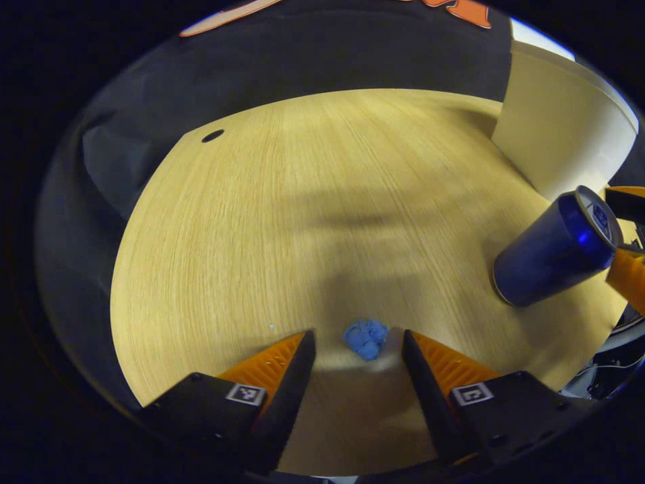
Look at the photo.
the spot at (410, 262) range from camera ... 6in
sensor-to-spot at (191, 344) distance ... 6in
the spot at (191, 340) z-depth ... 6in
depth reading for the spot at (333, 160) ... 9in
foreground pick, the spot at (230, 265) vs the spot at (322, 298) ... The spot at (322, 298)
